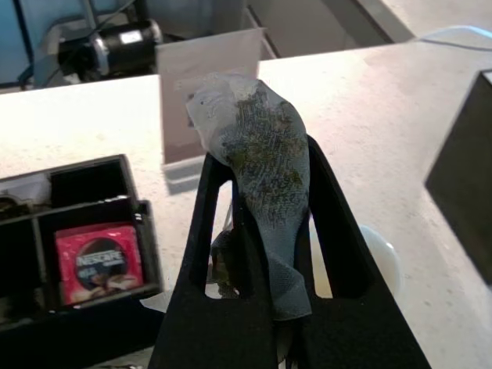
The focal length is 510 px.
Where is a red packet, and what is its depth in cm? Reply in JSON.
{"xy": [98, 248], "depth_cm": 42.8}
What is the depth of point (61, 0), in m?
1.839
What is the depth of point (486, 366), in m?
0.426
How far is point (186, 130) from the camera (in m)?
0.528
